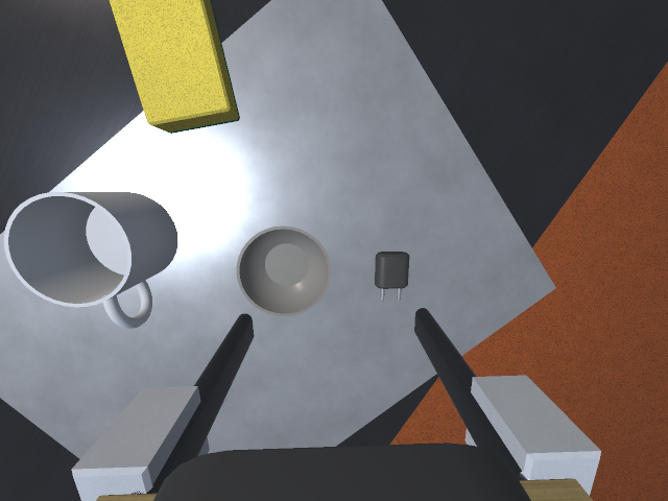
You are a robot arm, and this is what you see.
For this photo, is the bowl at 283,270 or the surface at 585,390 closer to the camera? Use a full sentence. Of the bowl at 283,270 and the surface at 585,390, the one in front from the camera's view is the bowl at 283,270.
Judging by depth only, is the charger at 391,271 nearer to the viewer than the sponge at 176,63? Nope
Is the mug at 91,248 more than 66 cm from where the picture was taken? Nope
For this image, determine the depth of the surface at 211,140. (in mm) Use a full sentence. The distance between the lens and the surface at 211,140 is 279 mm.
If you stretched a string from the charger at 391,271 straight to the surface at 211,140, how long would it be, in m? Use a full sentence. The estimated distance from the surface at 211,140 to the charger at 391,271 is 0.228 m.
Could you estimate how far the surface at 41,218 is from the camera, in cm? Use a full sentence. From where the picture was taken, the surface at 41,218 is about 23.0 cm away.
